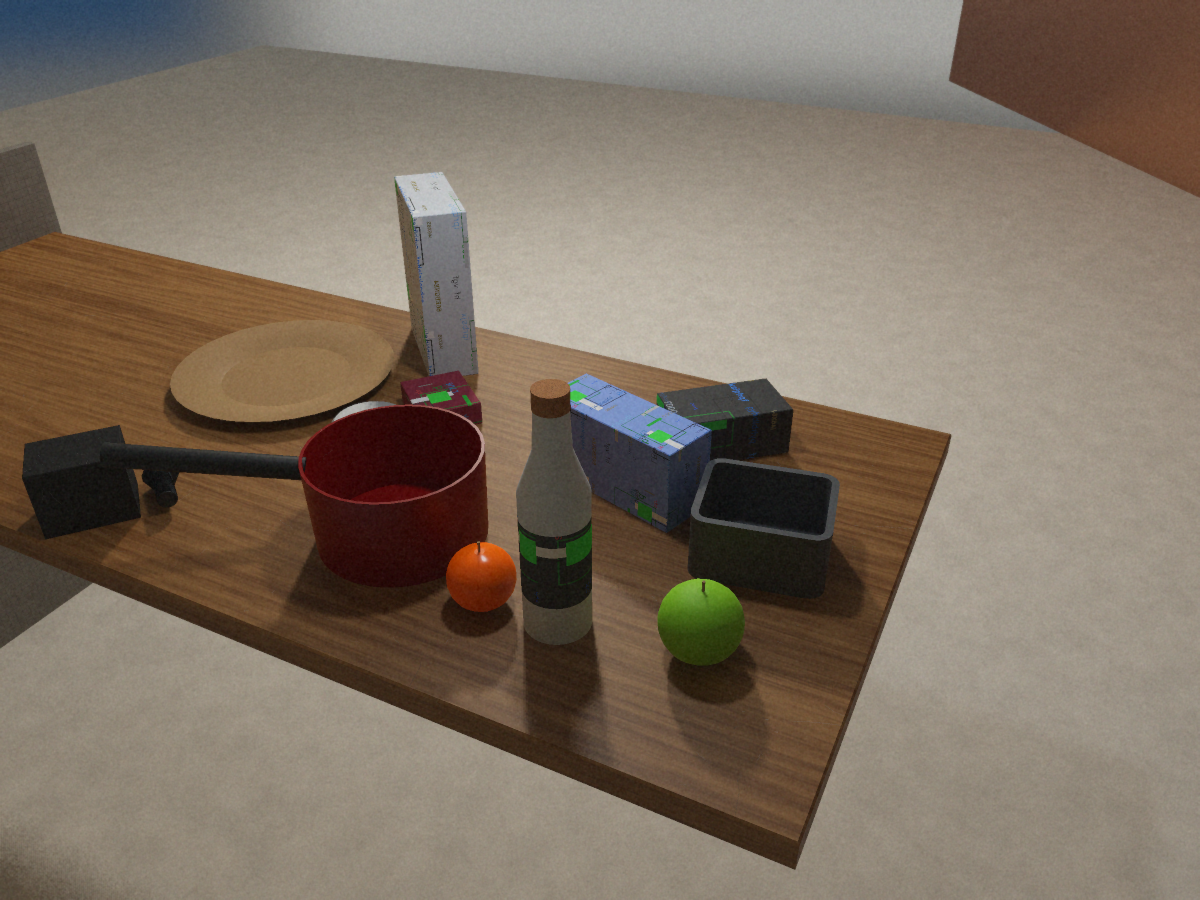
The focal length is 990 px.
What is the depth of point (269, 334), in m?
1.310
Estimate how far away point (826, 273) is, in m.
3.199
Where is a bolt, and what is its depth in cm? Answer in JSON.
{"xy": [162, 486], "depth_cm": 99.3}
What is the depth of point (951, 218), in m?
3.631
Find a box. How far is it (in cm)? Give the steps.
Pixel: (78, 483)
Edge pixels: (69, 435), (90, 528)
Size in pixels = √((90 − 69)² + (528 − 435)²) = 95 px
Real size ≈ 9.3 cm
Depth = focal length × real size / size in pixels = 990 × 9.3 / 95 = 96.9 cm
